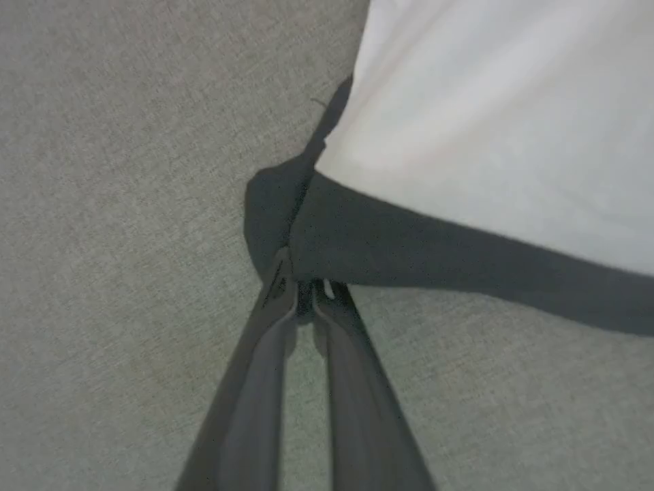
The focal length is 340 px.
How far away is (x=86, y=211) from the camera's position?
0.142m

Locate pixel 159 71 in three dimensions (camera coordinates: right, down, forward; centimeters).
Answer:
(-7.0, -7.3, 13.1)

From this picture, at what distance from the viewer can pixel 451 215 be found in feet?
0.375

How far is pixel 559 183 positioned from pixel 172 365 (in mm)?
158

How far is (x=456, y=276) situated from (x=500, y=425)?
0.058 m

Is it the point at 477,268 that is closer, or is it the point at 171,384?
the point at 477,268

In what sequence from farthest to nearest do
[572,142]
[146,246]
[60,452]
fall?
[60,452]
[146,246]
[572,142]

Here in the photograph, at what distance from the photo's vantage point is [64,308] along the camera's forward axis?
0.150 meters

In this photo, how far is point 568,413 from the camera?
121mm

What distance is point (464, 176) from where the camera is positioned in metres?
0.110

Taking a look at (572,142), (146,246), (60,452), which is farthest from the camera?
(60,452)

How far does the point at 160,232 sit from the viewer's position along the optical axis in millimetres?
135

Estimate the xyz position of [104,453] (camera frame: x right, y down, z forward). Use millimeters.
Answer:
(-109, 103, 154)

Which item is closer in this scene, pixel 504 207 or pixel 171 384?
pixel 504 207

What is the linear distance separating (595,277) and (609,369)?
33 mm

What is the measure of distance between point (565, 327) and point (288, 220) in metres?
0.099

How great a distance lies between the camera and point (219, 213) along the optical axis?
0.130 m

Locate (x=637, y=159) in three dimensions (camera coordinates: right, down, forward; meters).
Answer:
(0.092, -0.026, 0.104)

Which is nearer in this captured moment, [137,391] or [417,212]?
[417,212]

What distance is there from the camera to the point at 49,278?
15.0cm

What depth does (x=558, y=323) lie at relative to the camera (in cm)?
11.7

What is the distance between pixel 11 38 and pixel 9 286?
130 mm

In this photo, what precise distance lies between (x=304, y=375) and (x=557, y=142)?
11.5 centimetres
